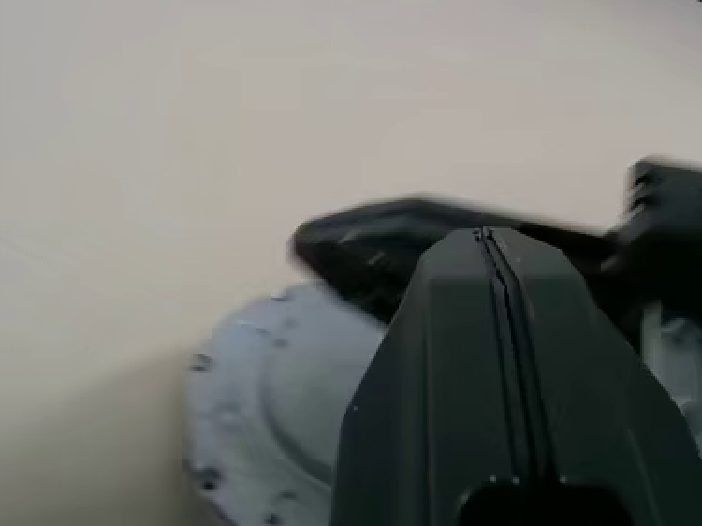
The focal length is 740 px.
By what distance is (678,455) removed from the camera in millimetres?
61

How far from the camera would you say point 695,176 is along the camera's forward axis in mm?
143

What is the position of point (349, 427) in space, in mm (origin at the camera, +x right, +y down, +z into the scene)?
(0, 15, 72)

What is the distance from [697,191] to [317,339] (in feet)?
0.348

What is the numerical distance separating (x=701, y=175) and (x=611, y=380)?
0.098 meters

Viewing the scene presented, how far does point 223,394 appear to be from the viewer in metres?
0.189

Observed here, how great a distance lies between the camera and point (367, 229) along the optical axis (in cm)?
16.8

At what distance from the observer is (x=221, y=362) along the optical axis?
0.197m

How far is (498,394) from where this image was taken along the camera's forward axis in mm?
64

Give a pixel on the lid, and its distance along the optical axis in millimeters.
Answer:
[257, 438], 180 millimeters

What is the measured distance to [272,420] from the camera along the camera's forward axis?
18.3 cm

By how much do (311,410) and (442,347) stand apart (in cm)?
12.1

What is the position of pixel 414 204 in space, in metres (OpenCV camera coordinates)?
(0.015, -0.014, 0.176)

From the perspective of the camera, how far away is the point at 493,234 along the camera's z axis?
0.286 feet
